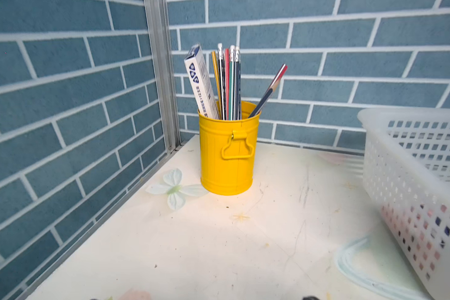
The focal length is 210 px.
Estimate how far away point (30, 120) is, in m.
0.249
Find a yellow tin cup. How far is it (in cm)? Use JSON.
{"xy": [228, 138], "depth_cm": 28.5}
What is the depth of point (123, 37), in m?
0.363
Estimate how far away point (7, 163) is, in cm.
23.5
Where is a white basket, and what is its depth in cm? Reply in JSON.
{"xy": [432, 152], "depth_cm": 32.4}
